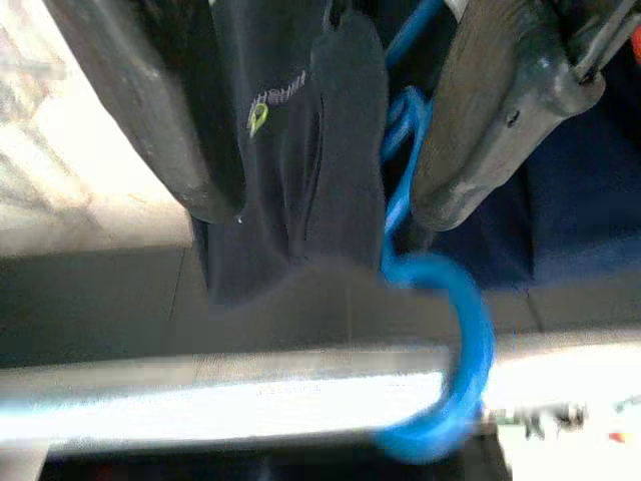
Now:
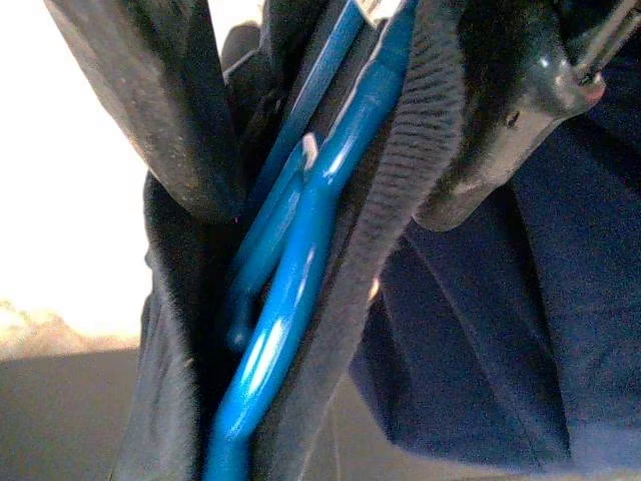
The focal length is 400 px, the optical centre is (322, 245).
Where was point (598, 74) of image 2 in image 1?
on the gripper
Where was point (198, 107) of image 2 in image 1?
on the gripper
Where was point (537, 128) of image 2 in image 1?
on the gripper
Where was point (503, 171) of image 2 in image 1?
on the gripper
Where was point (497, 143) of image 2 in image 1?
on the gripper
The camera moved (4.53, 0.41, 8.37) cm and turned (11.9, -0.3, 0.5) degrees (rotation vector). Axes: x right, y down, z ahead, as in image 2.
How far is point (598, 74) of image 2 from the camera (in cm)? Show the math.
Match in image 1: it moves with the camera, so can't triangulate
Estimated depth ≈ 5.5 cm
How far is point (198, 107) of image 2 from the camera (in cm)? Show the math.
Match in image 1: it moves with the camera, so can't triangulate
Estimated depth ≈ 6.1 cm
